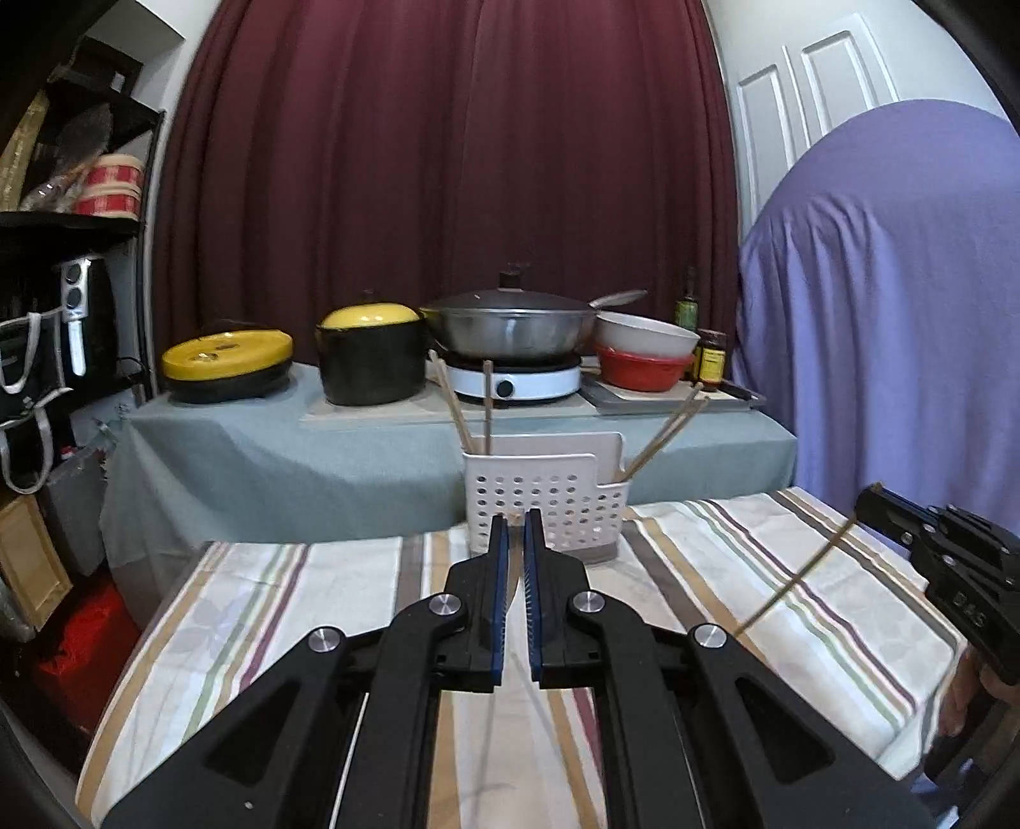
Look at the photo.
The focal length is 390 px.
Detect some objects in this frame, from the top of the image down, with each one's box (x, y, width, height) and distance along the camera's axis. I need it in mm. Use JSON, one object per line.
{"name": "green glass bottle", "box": [676, 267, 23, 65], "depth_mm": 786}
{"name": "silver wok with lid", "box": [421, 268, 226, 97], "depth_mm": 570}
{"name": "black pot yellow lid", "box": [320, 303, 99, 27], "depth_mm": 620}
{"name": "white bowl", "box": [595, 311, 104, 48], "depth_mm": 669}
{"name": "brown glass jar", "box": [693, 329, 33, 61], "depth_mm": 743}
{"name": "black pot yellow lid", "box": [162, 330, 131, 51], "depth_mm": 563}
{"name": "red bowl", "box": [596, 346, 98, 46], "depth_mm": 721}
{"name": "white portable stove", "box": [445, 353, 136, 52], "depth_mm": 609}
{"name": "white plastic basket", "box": [464, 432, 165, 121], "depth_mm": 408}

